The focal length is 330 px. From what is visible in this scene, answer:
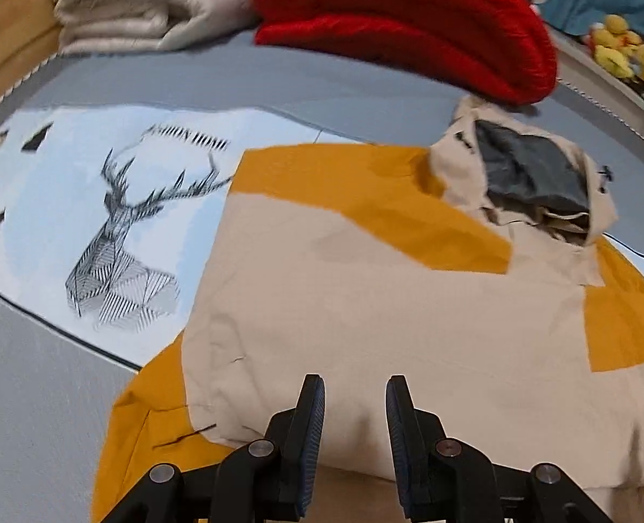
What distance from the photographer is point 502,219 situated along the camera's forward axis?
314mm

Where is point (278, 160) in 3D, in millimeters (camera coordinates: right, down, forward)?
(-41, -91, 291)

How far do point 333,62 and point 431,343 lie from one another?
496 mm

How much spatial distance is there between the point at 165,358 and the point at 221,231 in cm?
10.4

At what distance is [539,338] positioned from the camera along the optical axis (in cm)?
23.6

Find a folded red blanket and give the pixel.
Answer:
(402, 7)

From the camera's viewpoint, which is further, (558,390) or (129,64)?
(129,64)

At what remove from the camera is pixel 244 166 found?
301mm

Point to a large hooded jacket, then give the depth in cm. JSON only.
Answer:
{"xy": [412, 310], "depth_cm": 23.7}

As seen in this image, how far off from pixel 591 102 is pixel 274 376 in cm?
128.1

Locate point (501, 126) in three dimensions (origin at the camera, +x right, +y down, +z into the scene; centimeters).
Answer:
(25.0, -20.3, 40.2)

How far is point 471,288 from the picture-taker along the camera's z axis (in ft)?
0.835

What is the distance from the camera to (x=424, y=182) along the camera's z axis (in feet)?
1.034

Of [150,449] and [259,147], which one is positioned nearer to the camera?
[150,449]

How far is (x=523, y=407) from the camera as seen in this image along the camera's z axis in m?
0.202

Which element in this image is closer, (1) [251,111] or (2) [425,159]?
(2) [425,159]

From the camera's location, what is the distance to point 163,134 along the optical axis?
355 millimetres

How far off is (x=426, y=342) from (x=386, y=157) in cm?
20.5

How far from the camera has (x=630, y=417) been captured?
19.9 centimetres
